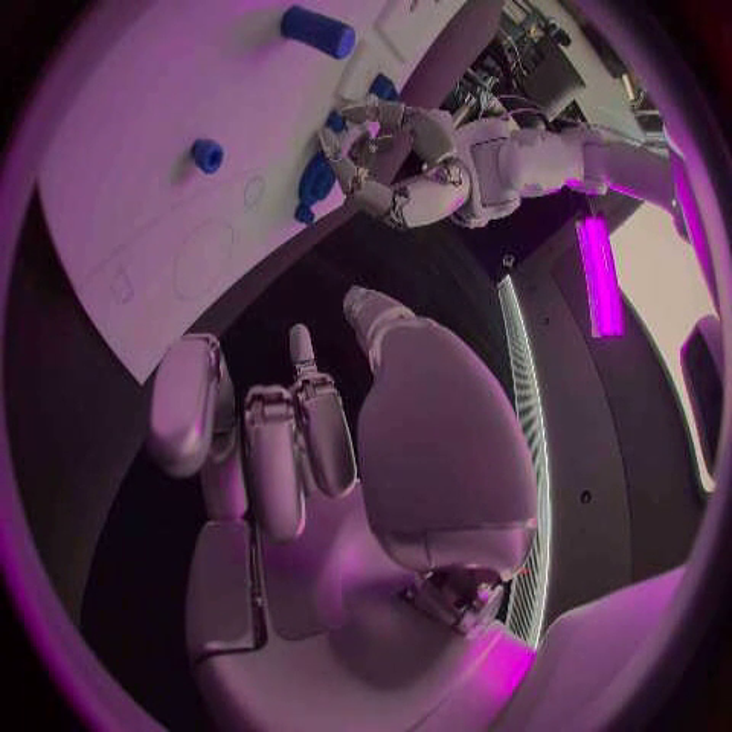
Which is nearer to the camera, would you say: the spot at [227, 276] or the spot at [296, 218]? the spot at [227, 276]
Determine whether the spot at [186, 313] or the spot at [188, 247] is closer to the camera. the spot at [188, 247]
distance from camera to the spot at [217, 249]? around 140 mm
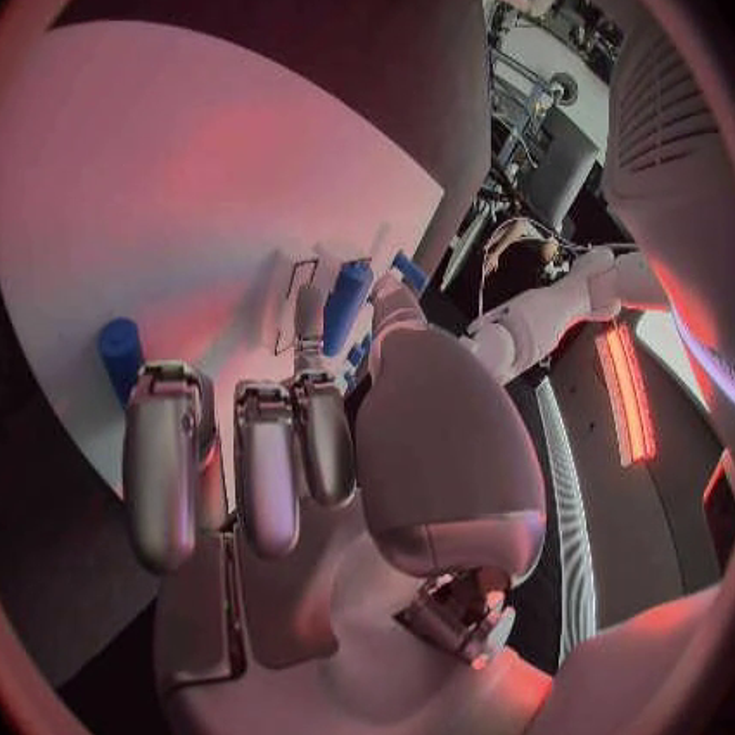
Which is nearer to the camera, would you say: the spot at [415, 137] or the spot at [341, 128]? the spot at [341, 128]
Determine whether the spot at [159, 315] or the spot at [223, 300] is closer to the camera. the spot at [159, 315]
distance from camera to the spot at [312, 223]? around 119 mm
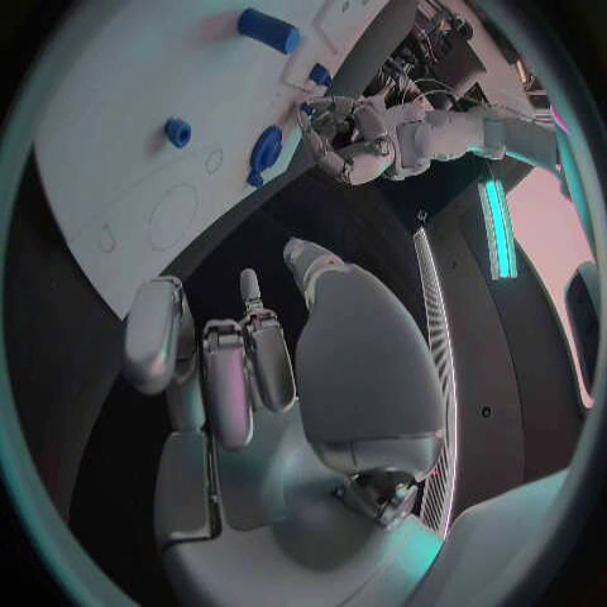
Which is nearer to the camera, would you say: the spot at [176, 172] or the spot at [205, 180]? the spot at [176, 172]
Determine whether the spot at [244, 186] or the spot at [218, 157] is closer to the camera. the spot at [218, 157]
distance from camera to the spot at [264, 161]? around 209 mm
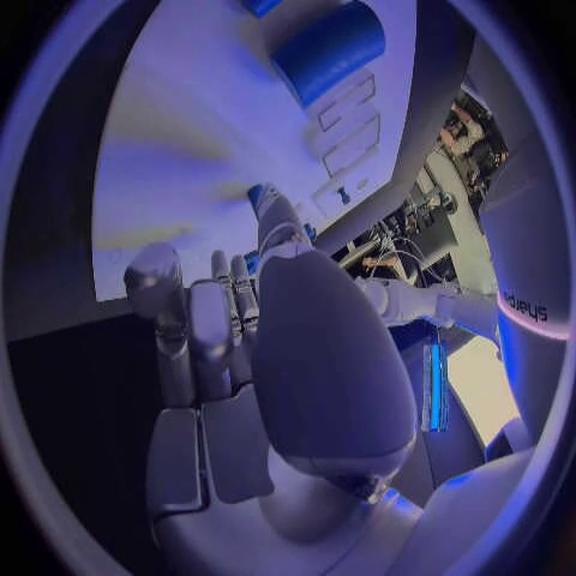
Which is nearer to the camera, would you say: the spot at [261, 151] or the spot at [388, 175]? the spot at [261, 151]
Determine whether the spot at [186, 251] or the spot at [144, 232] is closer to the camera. the spot at [144, 232]
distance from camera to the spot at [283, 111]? around 91 mm
